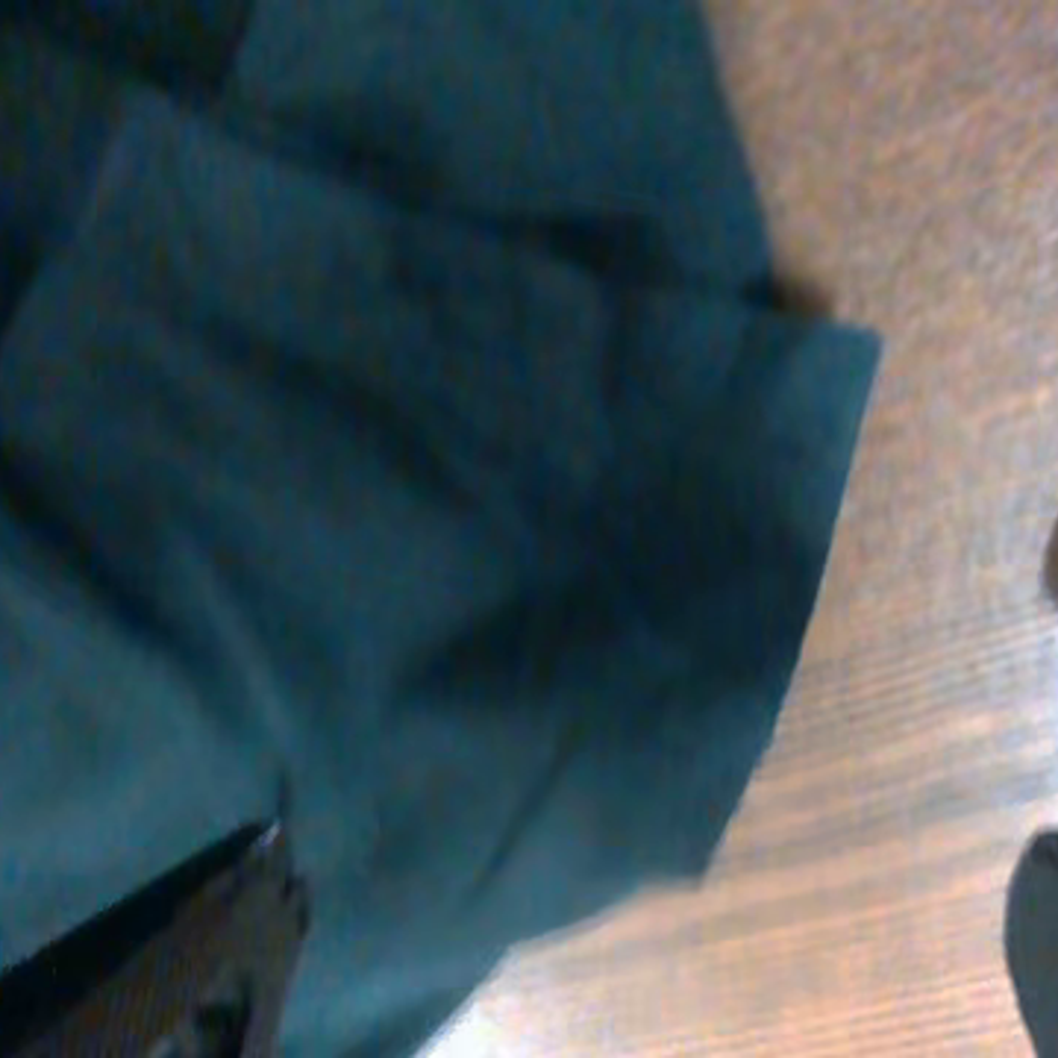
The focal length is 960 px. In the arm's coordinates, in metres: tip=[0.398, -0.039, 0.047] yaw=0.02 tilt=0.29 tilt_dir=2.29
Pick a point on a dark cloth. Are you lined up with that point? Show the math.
Dark cloth: pixel (292, 412)
Where the gripper would land: (720, 681)
Gap right in the image ≈ -0.068 m
Gap up in the image ≈ 0.039 m
Image right, in the arm's axes = (cos(yaw), sin(yaw)) = (cos(0.02), sin(0.02)) = (1.000, 0.020)
Image up, in the arm's axes = (-sin(yaw), cos(yaw)) = (-0.020, 1.000)
Move = gap right × image right + gap up × image up = -0.068 × (1.000, 0.020) + 0.039 × (-0.020, 1.000) = (-0.069, 0.038) m
New position = tip + move = (0.398, -0.039) + (-0.069, 0.038) = (0.329, -0.001) m
Distance to move = √((-0.069)² + 0.038²) = 0.079 m
Lined up (within 0.02 m)? 0.079 ≥ 0.02, so no
